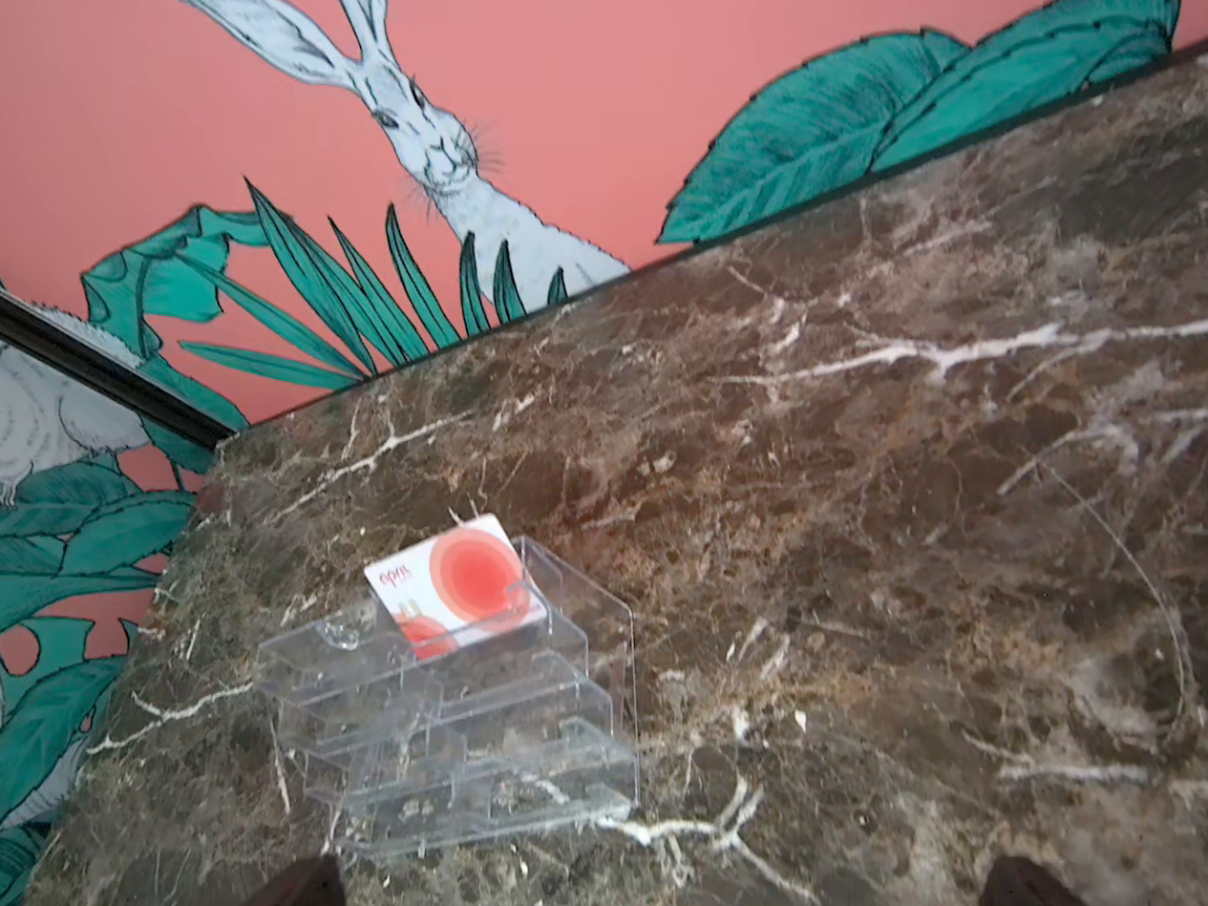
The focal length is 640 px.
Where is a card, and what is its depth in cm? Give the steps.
Location: (455, 594)
Opposite edges: (431, 538), (476, 640)
Size in the image = √((476 - 431)² + (640 - 538)²) = 111 px
Real size ≈ 5.2 cm
Distance from the camera = focal length · real size / size in the image = 640 · 5.2 / 111 = 30.0 cm
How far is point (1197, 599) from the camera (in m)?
0.246
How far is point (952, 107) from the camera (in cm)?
41.4
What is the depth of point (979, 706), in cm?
26.9
